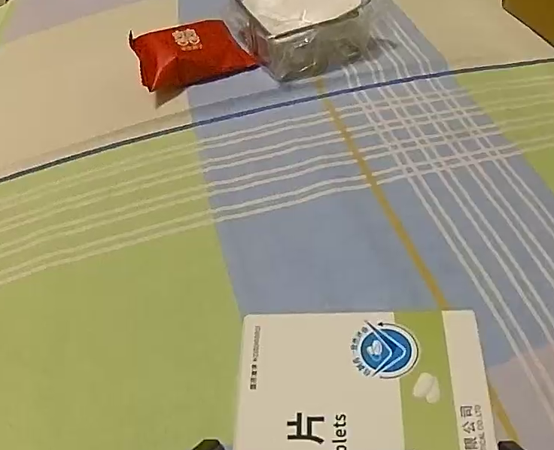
Work out how far pixel [41, 93] is from the camera's viewpoint. Answer in a sentence. Answer: The distance between the lens and pixel [41, 93] is 12.7 inches.
Depth of pixel [77, 25] from the viewer? Answer in a sentence. Answer: In camera coordinates, pixel [77, 25] has a depth of 15.1 inches.
depth from camera for pixel [385, 433]
Answer in a sentence. Answer: Measured from the camera, pixel [385, 433] is 5.0 inches away.
Given 5 inches, is pixel [348, 265] nearer the camera than that? Reply YES or NO. Answer: NO
